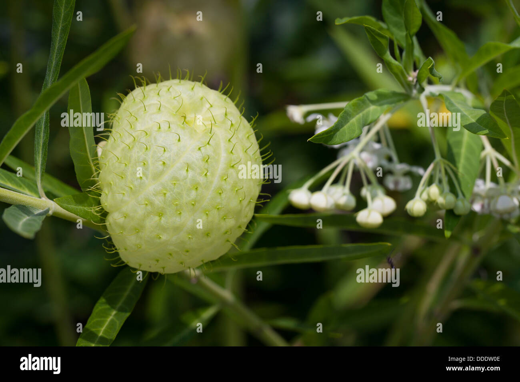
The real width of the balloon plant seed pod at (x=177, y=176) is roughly 59 mm.
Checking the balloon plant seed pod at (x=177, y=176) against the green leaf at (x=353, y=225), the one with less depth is the balloon plant seed pod.
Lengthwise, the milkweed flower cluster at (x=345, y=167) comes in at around 50 mm.
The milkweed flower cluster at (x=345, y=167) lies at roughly 256 mm from the camera.
